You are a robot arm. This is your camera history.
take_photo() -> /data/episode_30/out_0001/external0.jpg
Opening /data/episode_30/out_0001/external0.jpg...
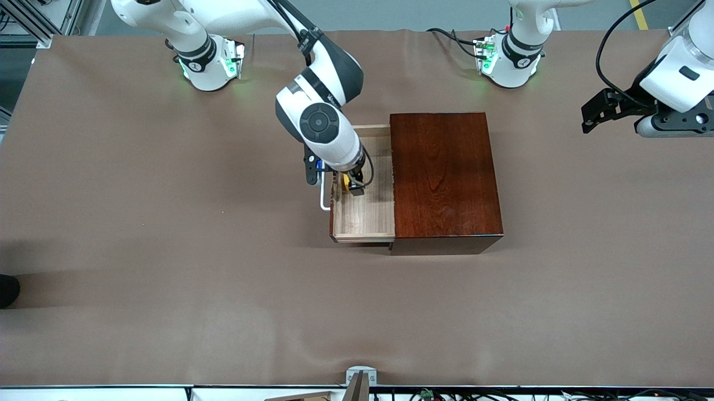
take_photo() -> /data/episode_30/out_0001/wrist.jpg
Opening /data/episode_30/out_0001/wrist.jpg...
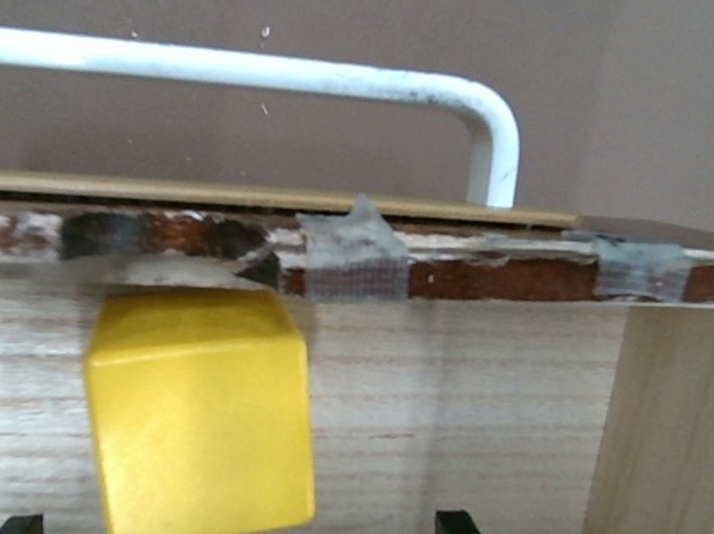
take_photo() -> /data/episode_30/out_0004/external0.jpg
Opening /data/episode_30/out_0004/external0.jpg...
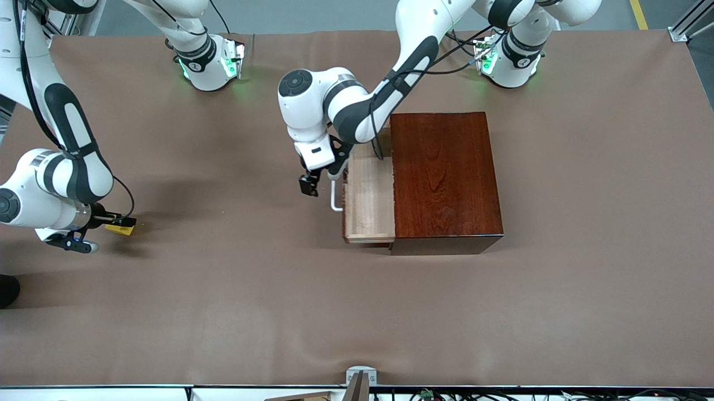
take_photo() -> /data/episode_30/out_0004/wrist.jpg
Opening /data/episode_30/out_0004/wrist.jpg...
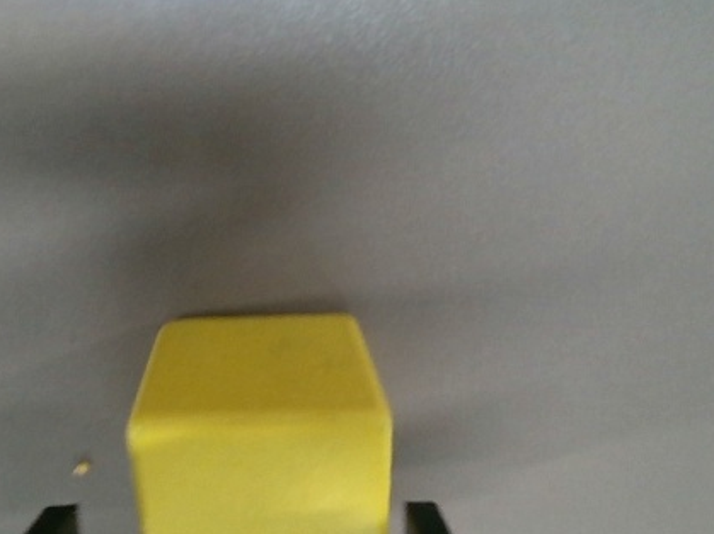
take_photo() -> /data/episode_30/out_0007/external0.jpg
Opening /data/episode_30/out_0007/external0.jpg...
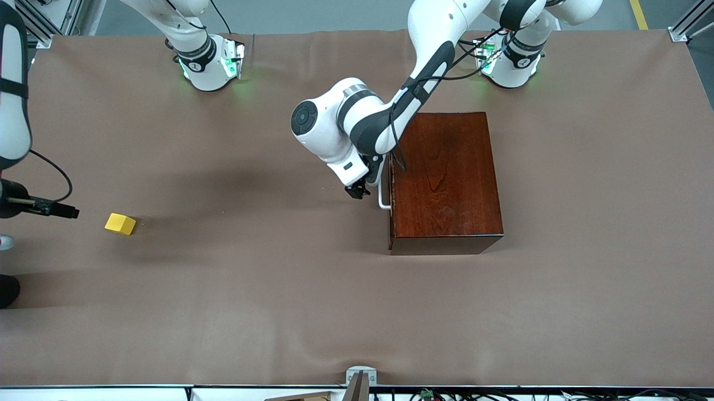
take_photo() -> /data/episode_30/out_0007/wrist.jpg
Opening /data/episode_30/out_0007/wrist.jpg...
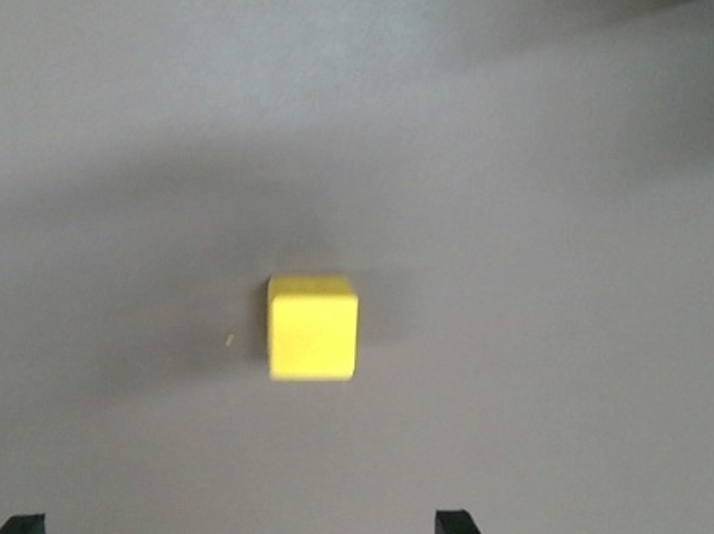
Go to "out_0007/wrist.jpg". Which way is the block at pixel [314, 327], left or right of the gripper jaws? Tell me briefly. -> My answer: right.
